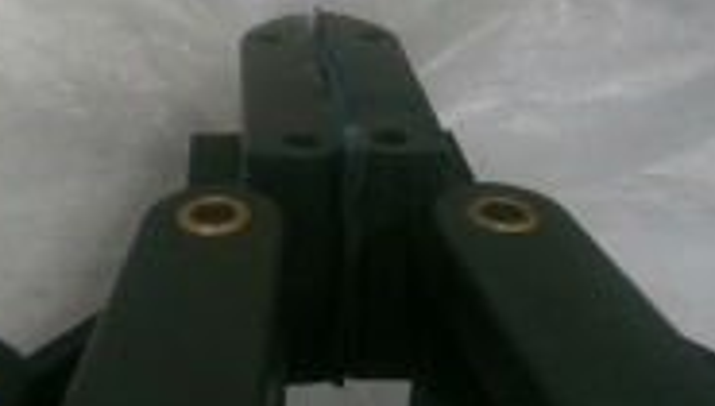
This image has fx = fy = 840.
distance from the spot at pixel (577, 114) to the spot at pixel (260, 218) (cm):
5.8
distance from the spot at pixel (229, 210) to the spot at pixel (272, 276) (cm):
1.0
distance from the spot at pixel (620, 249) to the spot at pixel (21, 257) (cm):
7.4
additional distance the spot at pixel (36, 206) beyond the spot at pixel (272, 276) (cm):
3.0
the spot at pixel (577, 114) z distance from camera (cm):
11.7
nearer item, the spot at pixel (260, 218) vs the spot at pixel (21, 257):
spot at pixel (260, 218)
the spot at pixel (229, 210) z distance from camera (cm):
7.7
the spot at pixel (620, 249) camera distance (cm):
11.1
